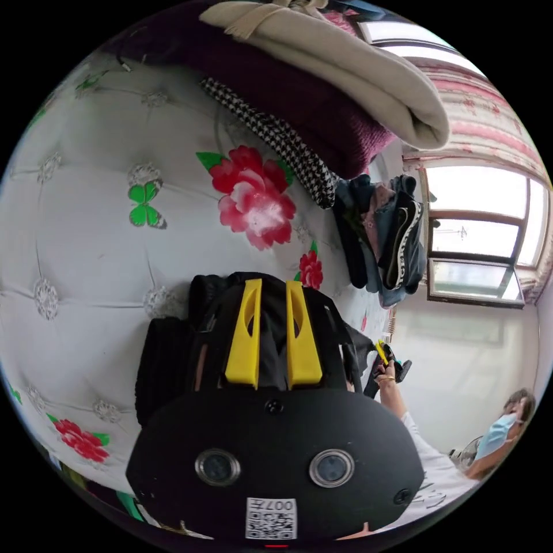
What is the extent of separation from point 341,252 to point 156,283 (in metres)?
0.438

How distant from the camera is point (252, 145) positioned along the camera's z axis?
202 mm

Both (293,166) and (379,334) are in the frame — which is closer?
(293,166)

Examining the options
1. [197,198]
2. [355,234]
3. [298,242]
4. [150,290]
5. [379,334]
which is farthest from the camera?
[379,334]

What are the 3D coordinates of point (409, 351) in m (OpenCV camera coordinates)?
(1.776, 0.969, 1.623)

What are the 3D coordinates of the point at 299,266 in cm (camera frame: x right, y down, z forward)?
(3.9, -2.6, 30.2)

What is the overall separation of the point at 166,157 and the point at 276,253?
0.205 meters

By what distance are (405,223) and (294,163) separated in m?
0.226

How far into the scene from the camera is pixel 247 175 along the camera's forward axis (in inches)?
8.06

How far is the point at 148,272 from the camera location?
130 mm

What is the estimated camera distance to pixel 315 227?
0.338 meters

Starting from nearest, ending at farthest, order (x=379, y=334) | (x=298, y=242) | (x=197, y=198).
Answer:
(x=197, y=198)
(x=298, y=242)
(x=379, y=334)

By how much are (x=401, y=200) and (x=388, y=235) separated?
7.5 centimetres

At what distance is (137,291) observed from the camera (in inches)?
4.84

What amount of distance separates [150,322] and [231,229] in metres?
0.145

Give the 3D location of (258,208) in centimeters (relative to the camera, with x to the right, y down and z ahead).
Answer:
(-3.0, -10.7, 22.6)

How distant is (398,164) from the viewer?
1041mm

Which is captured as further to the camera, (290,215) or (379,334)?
(379,334)

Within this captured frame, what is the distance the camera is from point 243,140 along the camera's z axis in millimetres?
190

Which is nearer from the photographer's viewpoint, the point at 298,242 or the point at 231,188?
the point at 231,188

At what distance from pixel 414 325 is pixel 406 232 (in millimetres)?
2423

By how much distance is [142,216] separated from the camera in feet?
0.392

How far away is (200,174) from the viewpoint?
6.20 inches
